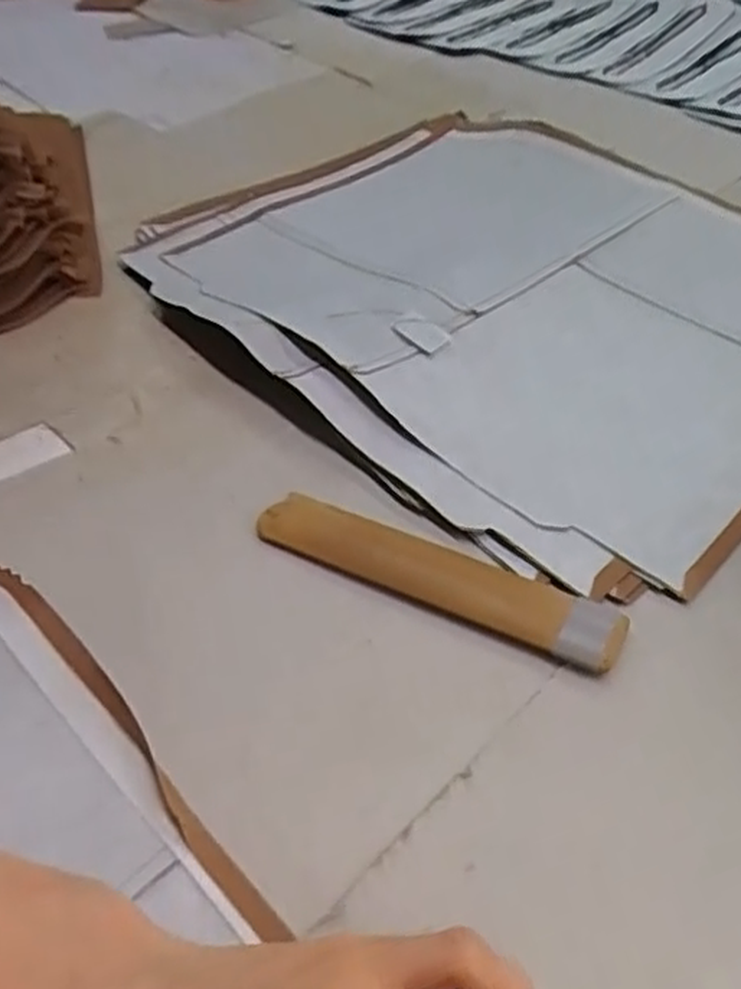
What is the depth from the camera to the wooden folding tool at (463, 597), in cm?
36.5
